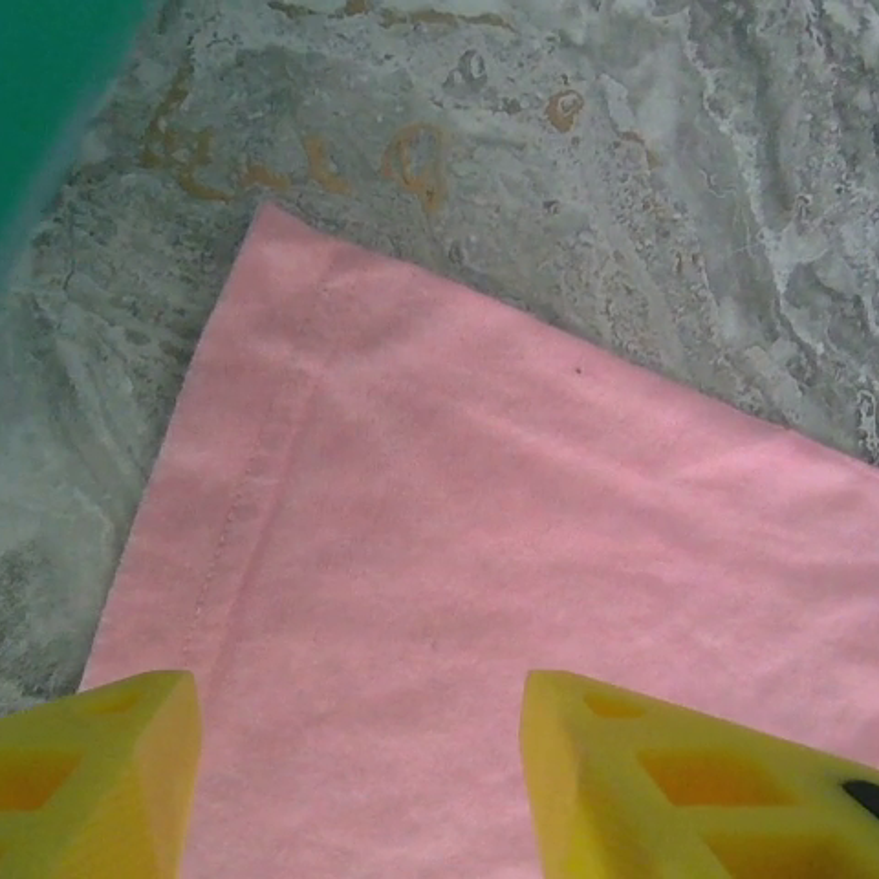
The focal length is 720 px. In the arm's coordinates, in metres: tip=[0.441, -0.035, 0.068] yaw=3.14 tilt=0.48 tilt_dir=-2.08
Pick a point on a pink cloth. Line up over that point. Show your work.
Pink cloth: at (420, 499)
Spot straight below the gripper: (298, 610)
Offset right in the picture ≈ 0.025 m
Offset up in the picture ≈ 0.021 m
Picture right, in the arm's axes = (cos(yaw), sin(yaw)) = (cos(3.14), sin(3.14)) = (-1.000, 0.002)
Picture up, in the arm's axes = (-sin(yaw), cos(yaw)) = (-0.002, -1.000)
Move = offset right × picture right + offset up × picture up = 0.025 × (-1.000, 0.002) + 0.021 × (-0.002, -1.000) = (-0.025, -0.021) m
Goal = tip + move = (0.441, -0.035) + (-0.025, -0.021) = (0.416, -0.056) m
Length of the move = √((-0.025)² + (-0.021)²) = 0.033 m
Lined up to begin with (within 0.02 m)? 0.033 ≥ 0.02, so no
